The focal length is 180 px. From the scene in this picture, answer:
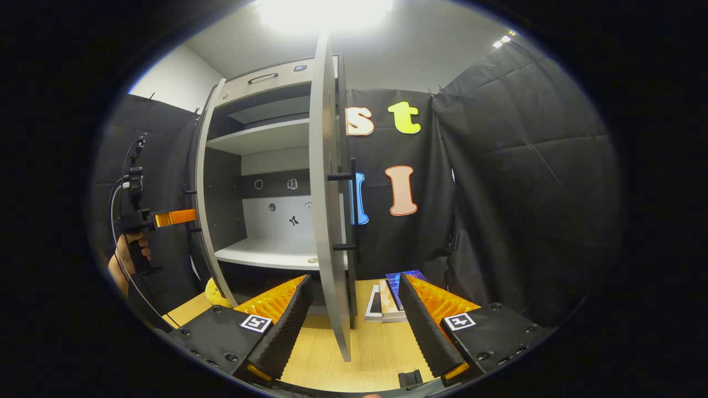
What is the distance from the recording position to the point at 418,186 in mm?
1002

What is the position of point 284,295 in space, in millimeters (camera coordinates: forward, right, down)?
(105, -51, 76)

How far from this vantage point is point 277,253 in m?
0.540

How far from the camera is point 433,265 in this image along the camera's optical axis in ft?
3.131

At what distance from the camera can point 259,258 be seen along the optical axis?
1.568 ft

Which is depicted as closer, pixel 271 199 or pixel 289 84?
pixel 289 84

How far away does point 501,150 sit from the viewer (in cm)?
51.3

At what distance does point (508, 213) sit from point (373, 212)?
27.86 inches

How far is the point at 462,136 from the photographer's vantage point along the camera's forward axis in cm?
74.8

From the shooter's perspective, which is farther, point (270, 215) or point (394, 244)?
point (394, 244)

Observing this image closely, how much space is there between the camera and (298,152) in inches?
27.27

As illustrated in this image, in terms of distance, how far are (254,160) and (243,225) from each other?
337 millimetres

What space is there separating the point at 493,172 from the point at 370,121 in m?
0.778

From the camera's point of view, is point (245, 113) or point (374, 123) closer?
point (245, 113)

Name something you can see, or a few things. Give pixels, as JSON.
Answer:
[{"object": "yellow soft toy", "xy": [212, 291]}, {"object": "wooden table", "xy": [376, 348]}]

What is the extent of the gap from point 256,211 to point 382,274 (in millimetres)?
817

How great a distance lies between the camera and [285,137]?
53.0 cm

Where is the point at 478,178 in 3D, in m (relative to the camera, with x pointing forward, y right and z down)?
(0.702, 0.593, -0.134)
